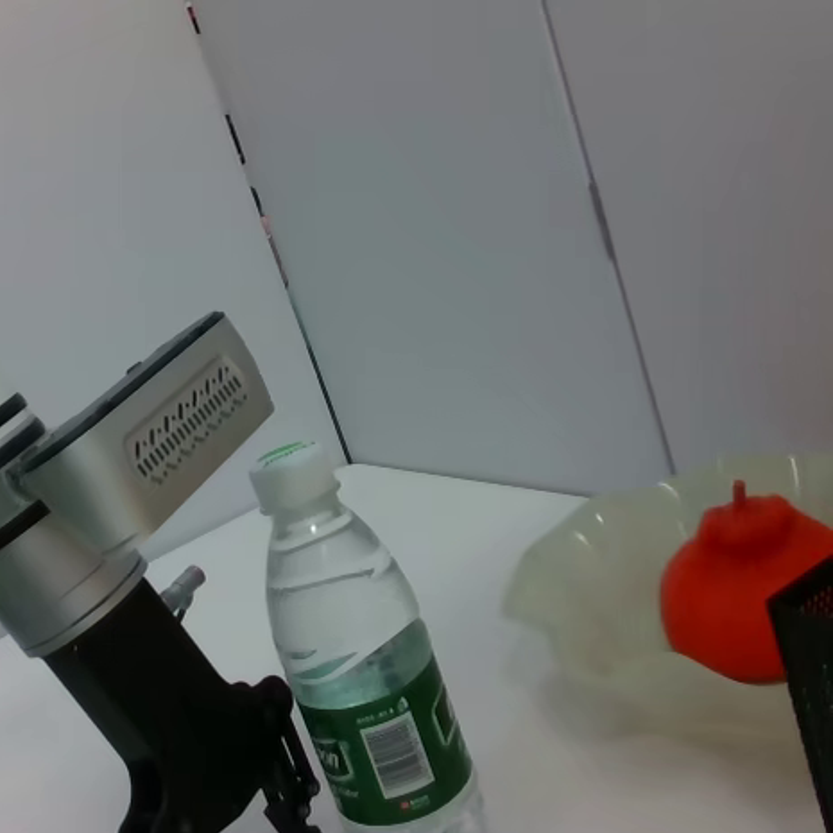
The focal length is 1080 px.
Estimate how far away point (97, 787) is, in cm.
60.5
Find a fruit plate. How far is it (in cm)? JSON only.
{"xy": [584, 586], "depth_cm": 55.0}
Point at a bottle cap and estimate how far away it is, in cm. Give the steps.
Position in the image: (292, 475)
Edges: (256, 490), (329, 461)
Span in the image = sqrt((329 - 256)^2 + (490 - 461)^2) = 79 px
Real span ≈ 3.1 cm
Distance = focal length * real span / span in the image = 1080 * 3.1 / 79 = 42.4 cm
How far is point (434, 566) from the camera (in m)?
0.731
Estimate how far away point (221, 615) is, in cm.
78.3
